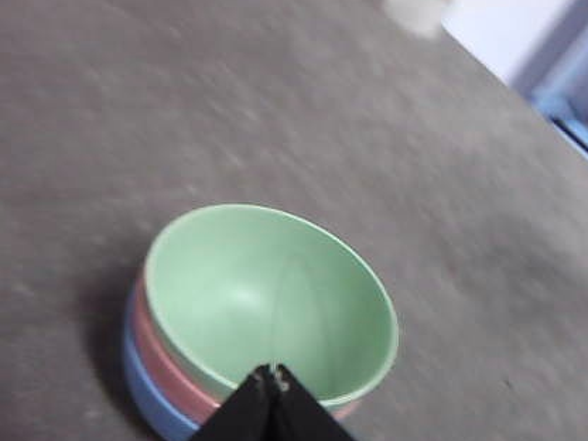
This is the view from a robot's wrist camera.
[request] Estimate how far from the lens the spot at pixel (269, 321) is. No need to be exact.
[reply] 45 centimeters
[request] Does the spot at pixel (412, 310) or the spot at pixel (447, 175) sit farther from the camera?
[reply] The spot at pixel (447, 175)
[request] Guess how far the spot at pixel (177, 14) is from the lens. No need to be exact.
[reply] 79 centimeters
[request] depth check: the spot at pixel (472, 146) beyond the spot at pixel (465, 414)?
[reply] Yep
